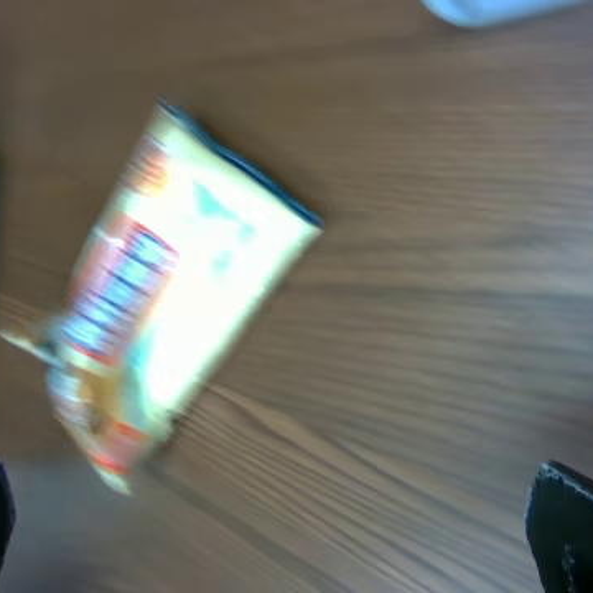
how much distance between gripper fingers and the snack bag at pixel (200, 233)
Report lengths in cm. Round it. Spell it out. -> Twenty-four centimetres
